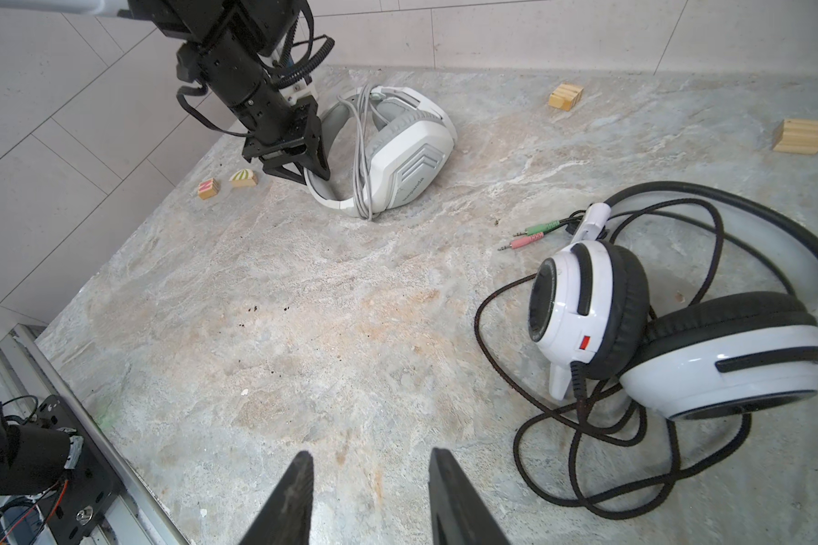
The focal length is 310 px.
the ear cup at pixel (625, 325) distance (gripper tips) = 20 cm
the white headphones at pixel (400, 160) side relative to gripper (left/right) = right
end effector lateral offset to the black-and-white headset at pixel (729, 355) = right: 20 cm
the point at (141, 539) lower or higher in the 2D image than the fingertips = lower
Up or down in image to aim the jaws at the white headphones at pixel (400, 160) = up
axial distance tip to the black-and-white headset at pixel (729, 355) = 7 cm
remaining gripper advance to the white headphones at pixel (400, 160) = 30 cm
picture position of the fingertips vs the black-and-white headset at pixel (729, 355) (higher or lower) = lower
